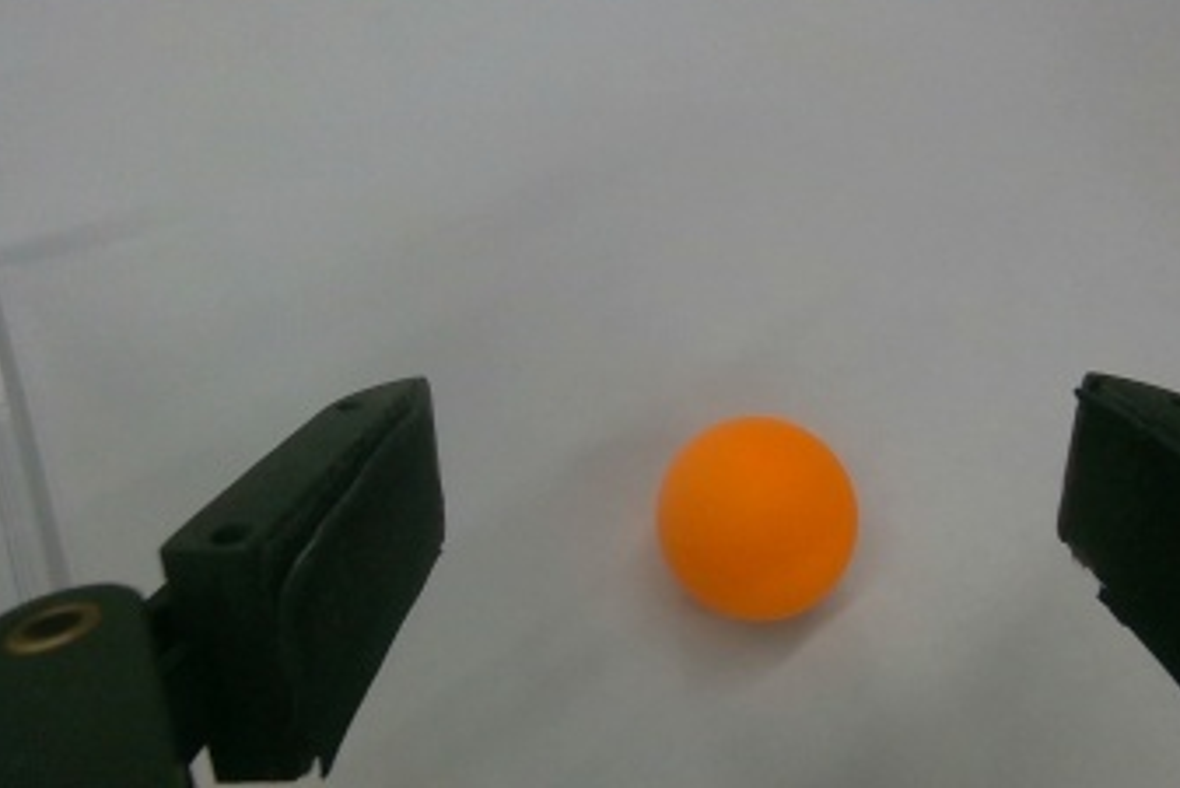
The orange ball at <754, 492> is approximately 1.5 inches in width.
